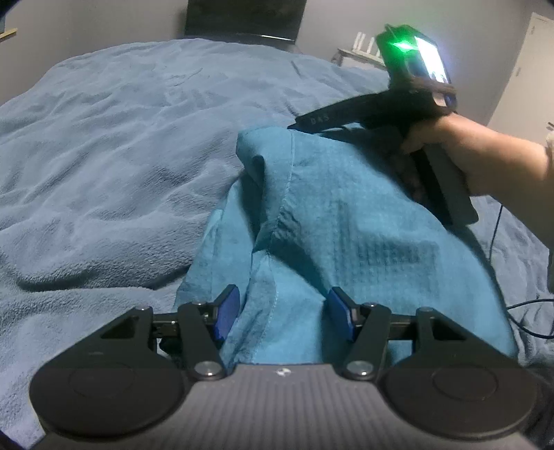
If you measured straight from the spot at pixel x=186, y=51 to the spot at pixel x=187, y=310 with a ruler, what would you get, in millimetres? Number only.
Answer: 909
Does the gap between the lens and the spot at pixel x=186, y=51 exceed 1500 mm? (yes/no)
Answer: no
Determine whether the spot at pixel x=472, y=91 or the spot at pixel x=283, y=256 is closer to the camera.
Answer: spot at pixel x=283, y=256
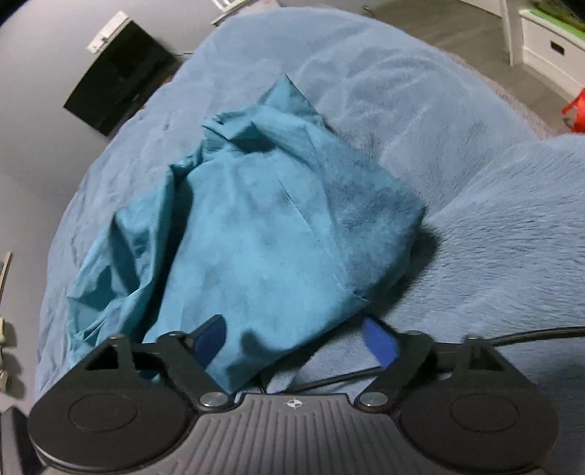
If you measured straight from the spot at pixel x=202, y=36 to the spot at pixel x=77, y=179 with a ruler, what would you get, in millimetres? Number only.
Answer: 1671
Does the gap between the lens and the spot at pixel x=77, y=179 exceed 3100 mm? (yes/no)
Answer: no
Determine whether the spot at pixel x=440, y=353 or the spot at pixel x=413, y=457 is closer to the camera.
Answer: spot at pixel x=413, y=457
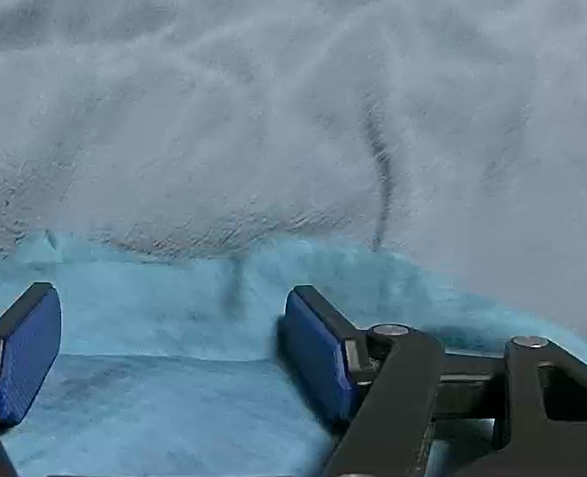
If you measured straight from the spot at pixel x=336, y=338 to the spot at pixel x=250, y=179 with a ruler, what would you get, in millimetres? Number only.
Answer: 124
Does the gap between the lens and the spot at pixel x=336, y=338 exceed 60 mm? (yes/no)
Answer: yes
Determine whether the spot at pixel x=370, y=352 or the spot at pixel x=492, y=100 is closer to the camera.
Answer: spot at pixel x=370, y=352
